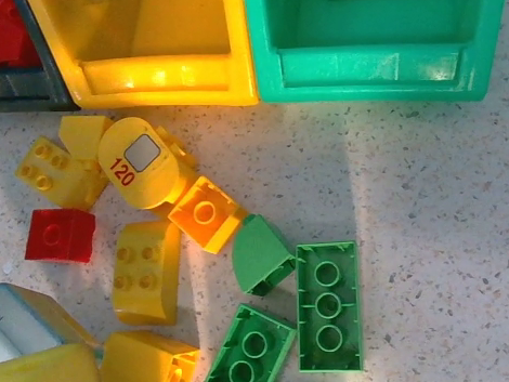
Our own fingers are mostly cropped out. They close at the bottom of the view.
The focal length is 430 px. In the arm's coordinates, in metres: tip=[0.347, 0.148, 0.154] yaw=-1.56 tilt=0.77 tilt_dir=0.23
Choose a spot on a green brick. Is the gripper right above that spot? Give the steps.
Green brick: at (328, 320)
Where the gripper would land: (355, 348)
Gap right in the image ≈ -0.014 m
Gap up in the image ≈ 0.013 m
Image right, in the arm's axes = (cos(yaw), sin(yaw)) = (cos(-1.56), sin(-1.56)) = (0.011, -1.000)
Image up, in the arm's axes = (-sin(yaw), cos(yaw)) = (1.000, 0.011)
Move = gap right × image right + gap up × image up = -0.014 × (0.011, -1.000) + 0.013 × (1.000, 0.011) = (0.013, 0.014) m
Goal = tip + move = (0.347, 0.148) + (0.013, 0.014) = (0.360, 0.162) m
Length of the move = √(0.013² + 0.014²) = 0.019 m
Lined up (within 0.02 m)? 0.019 < 0.02, so yes
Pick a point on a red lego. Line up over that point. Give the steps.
Red lego: at (62, 232)
Where the gripper would land: (355, 348)
Gap right in the image ≈ -0.175 m
Gap up in the image ≈ 0.066 m
Image right, in the arm's axes = (cos(yaw), sin(yaw)) = (cos(-1.56), sin(-1.56)) = (0.011, -1.000)
Image up, in the arm's axes = (-sin(yaw), cos(yaw)) = (1.000, 0.011)
Move = gap right × image right + gap up × image up = -0.175 × (0.011, -1.000) + 0.066 × (1.000, 0.011) = (0.064, 0.176) m
Goal = tip + move = (0.347, 0.148) + (0.064, 0.176) = (0.411, 0.324) m
Length of the move = √(0.064² + 0.176²) = 0.187 m
Lined up already (within 0.02 m)? 0.187 ≥ 0.02, so no
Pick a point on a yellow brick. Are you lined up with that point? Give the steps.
Yellow brick: at (148, 247)
Where the gripper would land: (355, 348)
Gap right in the image ≈ -0.116 m
Gap up in the image ≈ 0.054 m
Image right, in the arm's axes = (cos(yaw), sin(yaw)) = (cos(-1.56), sin(-1.56)) = (0.011, -1.000)
Image up, in the arm's axes = (-sin(yaw), cos(yaw)) = (1.000, 0.011)
Move = gap right × image right + gap up × image up = -0.116 × (0.011, -1.000) + 0.054 × (1.000, 0.011) = (0.053, 0.117) m
Goal = tip + move = (0.347, 0.148) + (0.053, 0.117) = (0.400, 0.265) m
Length of the move = √(0.053² + 0.117²) = 0.128 m
Lined up (within 0.02 m)? 0.128 ≥ 0.02, so no
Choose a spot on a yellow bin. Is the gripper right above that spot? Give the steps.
Yellow bin: at (143, 21)
Where the gripper would land: (355, 348)
Gap right in the image ≈ -0.144 m
Gap up in the image ≈ 0.224 m
Image right, in the arm's axes = (cos(yaw), sin(yaw)) = (cos(-1.56), sin(-1.56)) = (0.011, -1.000)
Image up, in the arm's axes = (-sin(yaw), cos(yaw)) = (1.000, 0.011)
Move = gap right × image right + gap up × image up = -0.144 × (0.011, -1.000) + 0.224 × (1.000, 0.011) = (0.222, 0.146) m
Goal = tip + move = (0.347, 0.148) + (0.222, 0.146) = (0.569, 0.294) m
Length of the move = √(0.222² + 0.146²) = 0.266 m
Lined up (within 0.02 m)? 0.266 ≥ 0.02, so no
